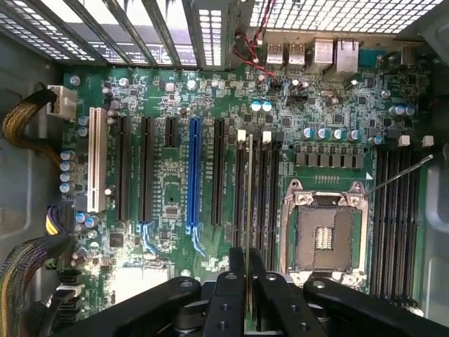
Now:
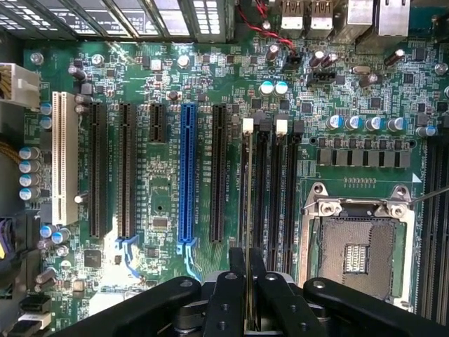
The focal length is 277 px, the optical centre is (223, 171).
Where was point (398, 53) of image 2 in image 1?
[352, 82]
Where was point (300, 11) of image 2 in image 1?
[281, 50]
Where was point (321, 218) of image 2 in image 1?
[297, 207]
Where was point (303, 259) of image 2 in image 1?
[284, 239]
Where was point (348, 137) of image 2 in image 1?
[317, 144]
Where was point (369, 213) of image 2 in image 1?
[334, 202]
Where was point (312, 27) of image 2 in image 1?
[289, 62]
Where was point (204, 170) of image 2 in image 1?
[207, 170]
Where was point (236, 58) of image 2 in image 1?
[232, 83]
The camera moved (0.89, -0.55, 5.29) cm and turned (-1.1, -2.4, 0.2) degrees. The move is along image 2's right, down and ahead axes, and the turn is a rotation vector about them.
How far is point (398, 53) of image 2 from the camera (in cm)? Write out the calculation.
Same point in image 1: (352, 82)
Lens distortion: small
With the camera's turn undone = (352, 82) rotated by (1.1, 2.4, -0.2) degrees = (367, 74)
Shift in x = 367 - 398 = -31 px
Pixels from centre = 367 - 223 = 144 px
Depth = (focal length * move right - pixels from centre * move ahead) / shift = (277 * 0.89 - 144 * 5.29) / (-31) = (246.53 - 761.76) / (-31) = -515.23 / (-31) = 16.6 cm
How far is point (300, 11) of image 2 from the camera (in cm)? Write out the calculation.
Same point in image 1: (281, 50)
Lens distortion: small
With the camera's turn undone = (281, 50) rotated by (1.1, 2.4, -0.2) degrees = (293, 42)
Shift in y = 42 - 11 = 31 px
Pixels from centre = 42 - 171 = -129 px
Depth = (focal length * move down - pixels from centre * move ahead) / shift = (277 * (-0.55) - (-129) * 5.29) / 31 = (-152.35 - (-682.41)) / 31 = 530.06 / 31 = 17.1 cm
